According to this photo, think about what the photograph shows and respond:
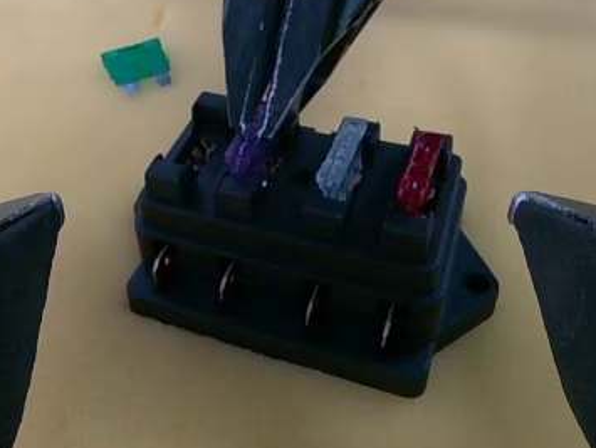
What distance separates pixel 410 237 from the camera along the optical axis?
0.12m

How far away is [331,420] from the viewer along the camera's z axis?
0.13 m

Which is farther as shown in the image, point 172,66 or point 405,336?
point 172,66

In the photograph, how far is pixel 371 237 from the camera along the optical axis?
125 millimetres

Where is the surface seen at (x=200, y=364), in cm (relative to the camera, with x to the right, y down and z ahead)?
(-2.0, 2.9, 14.0)

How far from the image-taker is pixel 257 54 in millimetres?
120

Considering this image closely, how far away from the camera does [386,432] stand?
0.13 metres

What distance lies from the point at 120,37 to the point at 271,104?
0.11m

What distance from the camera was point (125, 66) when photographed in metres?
0.20

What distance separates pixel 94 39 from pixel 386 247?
136mm

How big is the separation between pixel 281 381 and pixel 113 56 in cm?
11.3

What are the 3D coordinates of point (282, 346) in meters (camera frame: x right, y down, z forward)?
(-0.003, 0.024, 0.137)

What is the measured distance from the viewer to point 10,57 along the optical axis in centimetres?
20.3

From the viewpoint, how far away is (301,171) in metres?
0.14

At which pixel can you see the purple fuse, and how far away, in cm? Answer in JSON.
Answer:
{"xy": [245, 160], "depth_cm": 12.8}

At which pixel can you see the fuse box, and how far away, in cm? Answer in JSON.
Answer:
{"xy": [303, 257], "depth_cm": 12.7}

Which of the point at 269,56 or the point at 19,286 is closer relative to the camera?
the point at 19,286
